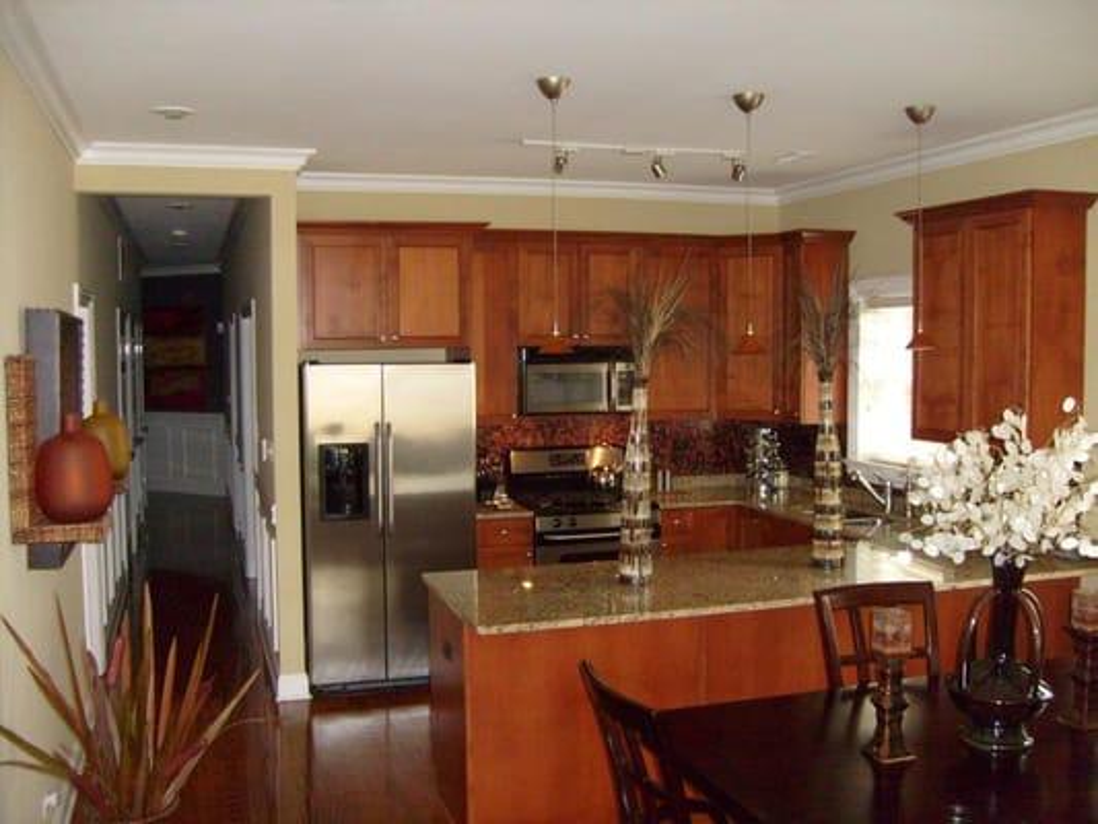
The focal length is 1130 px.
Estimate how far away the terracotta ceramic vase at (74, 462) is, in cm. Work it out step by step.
Opposite edges: (74, 413), (74, 525)
Real size ≈ 30.6 cm
Size in the image = 525 − 413 = 112 px
Distance = focal length × real size ÷ size in the image = 1130 × 30.6 ÷ 112 = 308.7 cm
